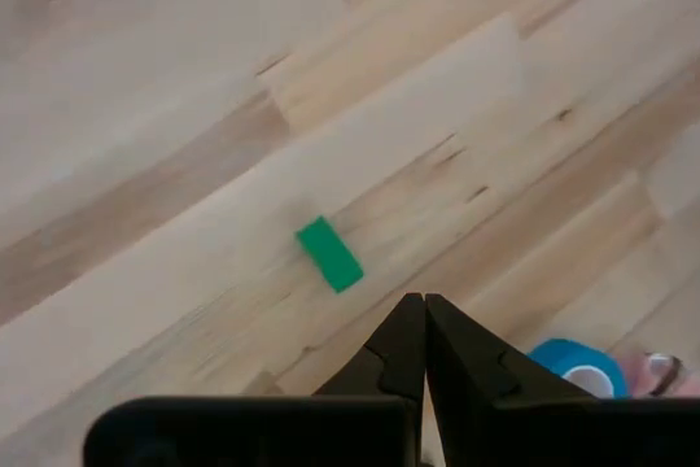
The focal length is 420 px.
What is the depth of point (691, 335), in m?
0.296
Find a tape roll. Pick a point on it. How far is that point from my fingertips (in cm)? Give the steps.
Where the fingertips would meet: at (425, 311), depth ~ 11.0 cm
Tape roll: at (578, 362), depth ~ 24.5 cm
Forward = object depth - fingertip depth = 24.5 - 11.0 = 13.5 cm
Right of the fingertips ~ 10.3 cm
Down from the fingertips ~ 5.4 cm
Straight-line distance = sqrt(forward**2 + right**2 + down**2) = sqrt(13.5**2 + 10.3**2 + 5.4**2) = 17.8 cm
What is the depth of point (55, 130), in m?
0.196
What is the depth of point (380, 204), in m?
0.237
